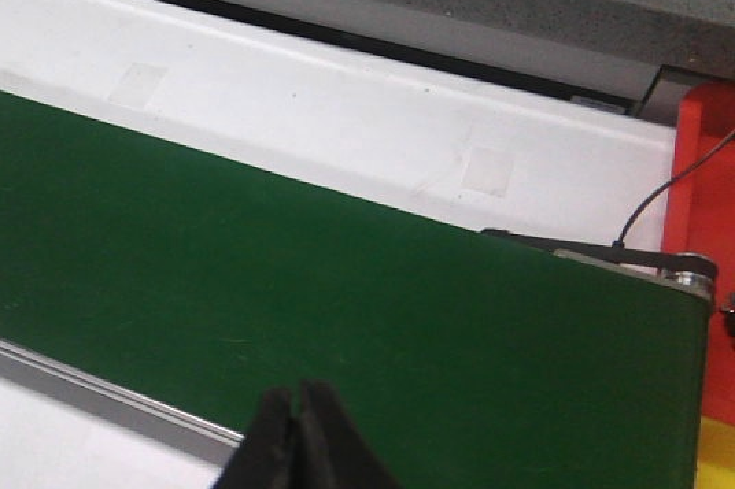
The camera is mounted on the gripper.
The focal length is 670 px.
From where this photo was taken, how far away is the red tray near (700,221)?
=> Approx. 44.1 cm
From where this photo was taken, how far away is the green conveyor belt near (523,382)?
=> Approx. 31.6 cm
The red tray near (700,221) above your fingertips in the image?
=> Yes
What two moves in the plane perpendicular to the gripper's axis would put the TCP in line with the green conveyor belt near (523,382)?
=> Right: 10.3 cm, down: 9.6 cm
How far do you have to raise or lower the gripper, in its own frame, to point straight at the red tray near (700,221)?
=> Down: 6.4 cm
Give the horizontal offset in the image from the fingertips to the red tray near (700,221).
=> Right: 25.9 cm
